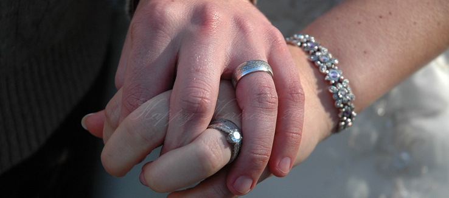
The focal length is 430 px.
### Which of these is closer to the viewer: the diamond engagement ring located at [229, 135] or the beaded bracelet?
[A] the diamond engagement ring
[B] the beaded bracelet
[A]

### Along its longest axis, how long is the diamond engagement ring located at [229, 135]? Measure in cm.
1.9 cm

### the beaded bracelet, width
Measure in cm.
1.2 cm

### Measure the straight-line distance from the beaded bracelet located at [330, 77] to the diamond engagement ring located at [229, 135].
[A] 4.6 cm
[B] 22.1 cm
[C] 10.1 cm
[C]

